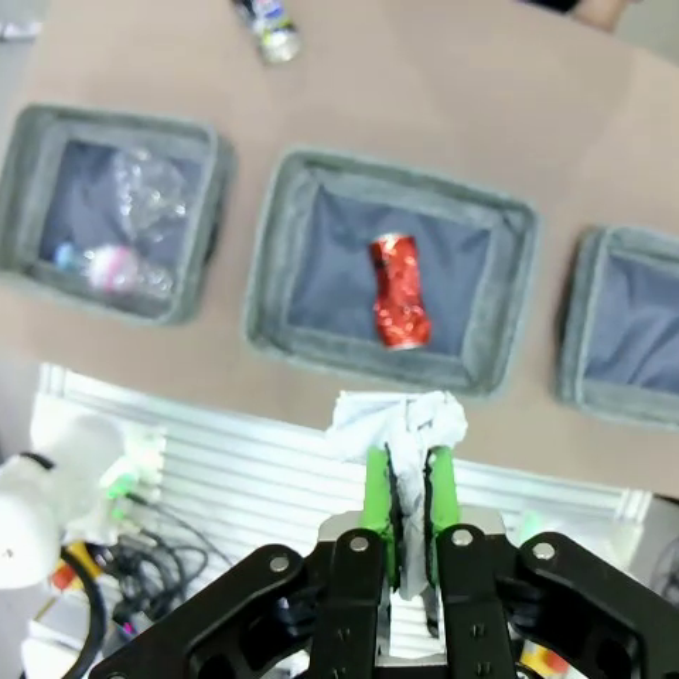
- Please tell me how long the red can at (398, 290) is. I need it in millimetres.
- roughly 124 millimetres
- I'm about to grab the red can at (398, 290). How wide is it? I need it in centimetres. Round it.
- roughly 5 centimetres
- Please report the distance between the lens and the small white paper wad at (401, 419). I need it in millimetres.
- roughly 147 millimetres
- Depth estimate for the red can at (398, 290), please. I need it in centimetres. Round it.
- roughly 55 centimetres
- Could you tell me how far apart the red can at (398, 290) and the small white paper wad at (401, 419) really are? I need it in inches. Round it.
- roughly 16 inches
